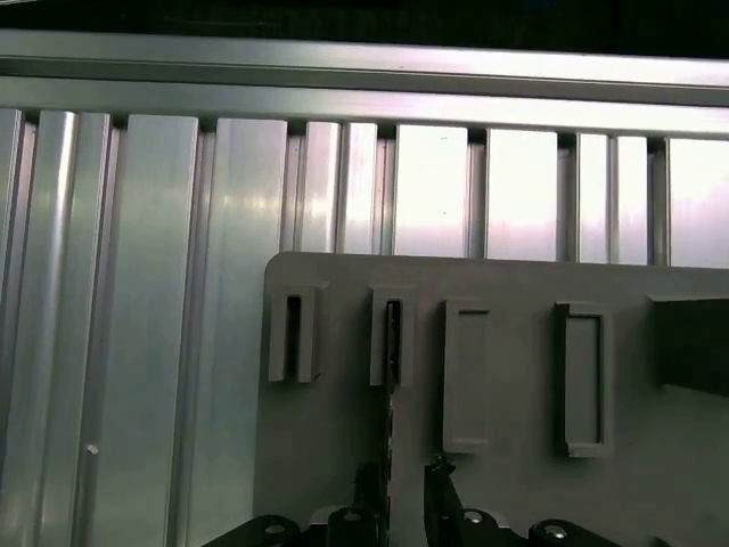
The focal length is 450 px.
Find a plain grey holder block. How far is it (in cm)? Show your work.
Location: (586, 367)
Opposite edges: (584, 303), (586, 457)
Size in pixels = √((586 - 584)² + (457 - 303)²) = 154 px
Real size ≈ 5.9 cm
Depth = focal length × real size / size in pixels = 450 × 5.9 / 154 = 17.2 cm
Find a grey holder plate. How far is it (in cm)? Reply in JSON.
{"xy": [540, 365], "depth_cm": 18.4}
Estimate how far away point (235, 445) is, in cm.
18.6
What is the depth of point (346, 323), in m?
0.185
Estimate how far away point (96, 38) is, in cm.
19.6
